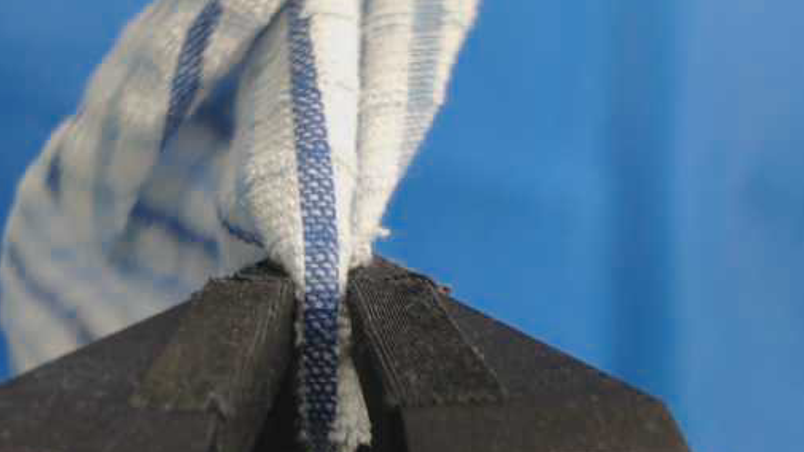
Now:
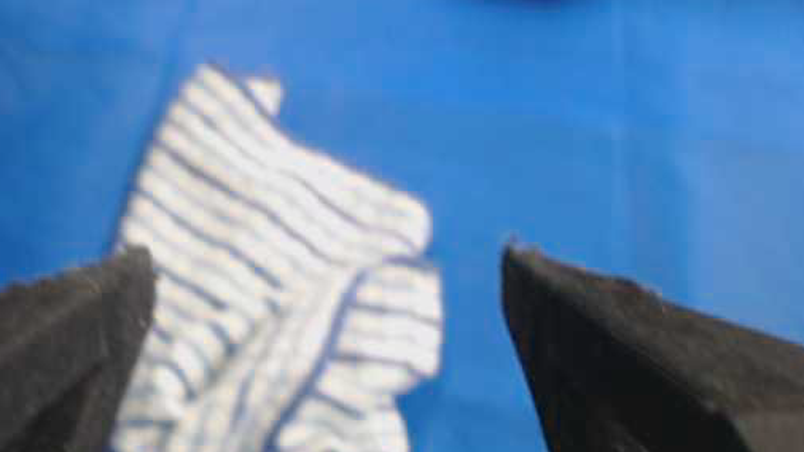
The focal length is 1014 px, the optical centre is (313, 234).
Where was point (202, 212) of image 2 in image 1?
out of view
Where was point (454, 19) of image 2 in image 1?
out of view
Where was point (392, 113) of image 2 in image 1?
out of view
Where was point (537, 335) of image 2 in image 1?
on the gripper
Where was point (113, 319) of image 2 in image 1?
on the gripper
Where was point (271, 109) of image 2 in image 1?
out of view
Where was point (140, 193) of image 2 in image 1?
out of view
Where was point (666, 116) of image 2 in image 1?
out of view
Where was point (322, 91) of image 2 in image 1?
out of view
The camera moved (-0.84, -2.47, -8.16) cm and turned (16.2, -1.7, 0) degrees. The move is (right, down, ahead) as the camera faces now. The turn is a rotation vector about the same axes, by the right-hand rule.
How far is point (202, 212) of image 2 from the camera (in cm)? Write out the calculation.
Match in image 1: out of view, so can't triangulate
Depth: about 52.7 cm
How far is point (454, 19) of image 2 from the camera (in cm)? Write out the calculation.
Match in image 1: out of view, so can't triangulate
Depth: about 62.8 cm
